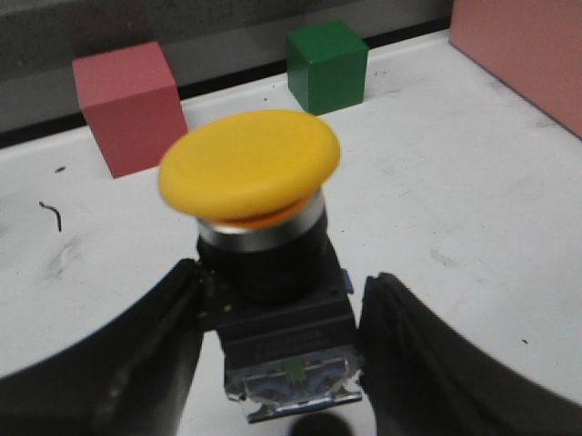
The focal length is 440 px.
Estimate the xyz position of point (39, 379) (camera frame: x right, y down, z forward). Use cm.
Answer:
(-3.7, 2.7, 6.7)

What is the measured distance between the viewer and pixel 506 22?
0.343 metres

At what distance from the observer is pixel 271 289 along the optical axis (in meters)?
0.103

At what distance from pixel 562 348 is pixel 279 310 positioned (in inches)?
7.24

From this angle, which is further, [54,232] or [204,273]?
[54,232]

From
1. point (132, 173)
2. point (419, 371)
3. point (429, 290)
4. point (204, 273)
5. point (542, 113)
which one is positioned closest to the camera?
point (419, 371)

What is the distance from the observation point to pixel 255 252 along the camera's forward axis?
0.098 m

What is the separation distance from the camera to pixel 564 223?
0.893 ft

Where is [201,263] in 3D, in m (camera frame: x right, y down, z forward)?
(-0.023, 0.017, 0.116)

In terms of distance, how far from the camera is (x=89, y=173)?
1.056ft

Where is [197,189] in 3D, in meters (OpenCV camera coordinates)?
(-0.019, -0.002, 0.091)

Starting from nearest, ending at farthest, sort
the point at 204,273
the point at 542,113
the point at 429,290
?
the point at 204,273, the point at 429,290, the point at 542,113

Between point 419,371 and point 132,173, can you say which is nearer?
point 419,371

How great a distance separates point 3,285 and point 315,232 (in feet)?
0.779

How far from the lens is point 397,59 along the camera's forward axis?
40.6cm

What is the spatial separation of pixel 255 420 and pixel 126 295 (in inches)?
6.11

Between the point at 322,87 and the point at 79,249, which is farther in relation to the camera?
the point at 322,87

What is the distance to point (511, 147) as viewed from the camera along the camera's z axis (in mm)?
320

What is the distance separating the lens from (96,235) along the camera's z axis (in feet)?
0.927

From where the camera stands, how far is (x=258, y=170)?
92 mm

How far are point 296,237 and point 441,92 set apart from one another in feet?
1.023

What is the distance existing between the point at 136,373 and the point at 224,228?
33 mm
